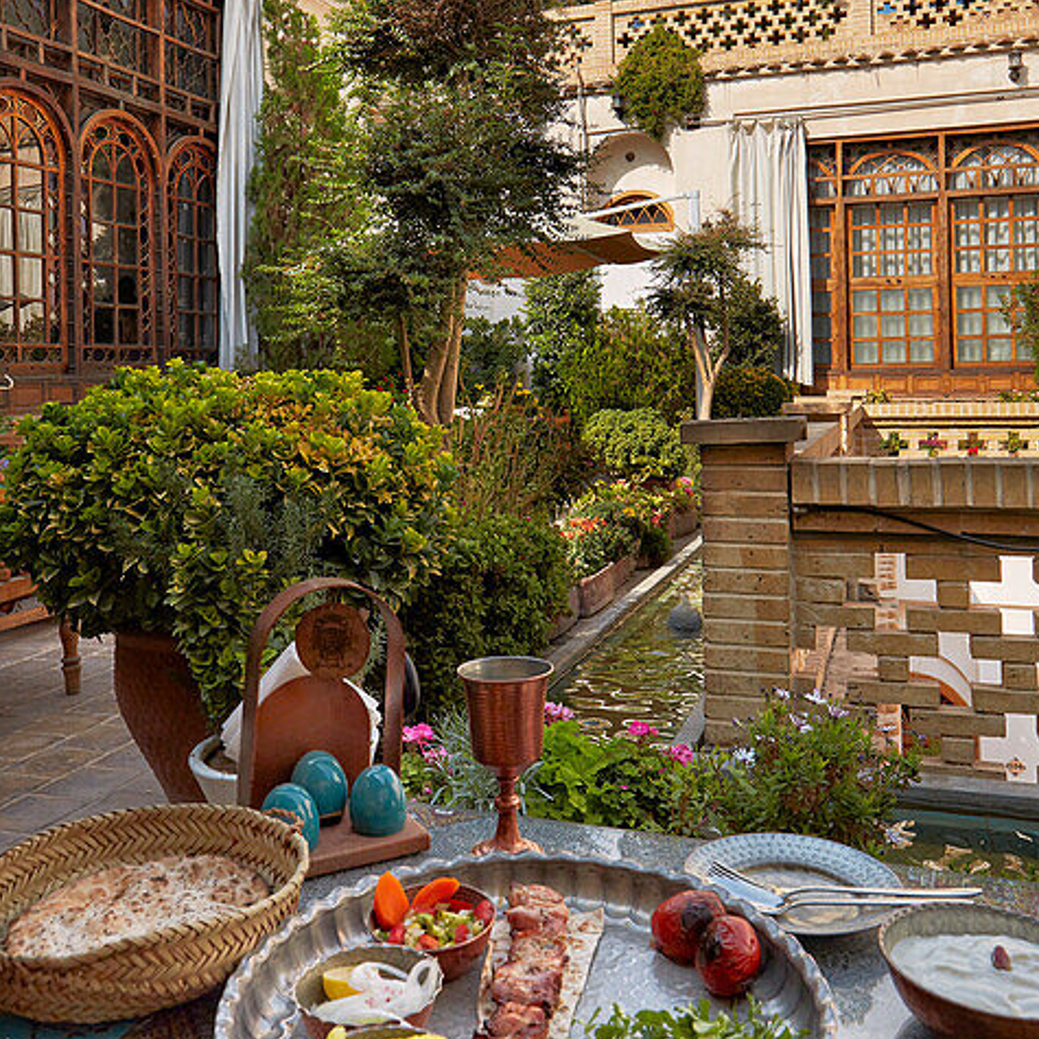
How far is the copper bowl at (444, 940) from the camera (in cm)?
130.4
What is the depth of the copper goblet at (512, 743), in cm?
158.8
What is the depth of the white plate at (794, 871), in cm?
164.4
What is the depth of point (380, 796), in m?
1.681
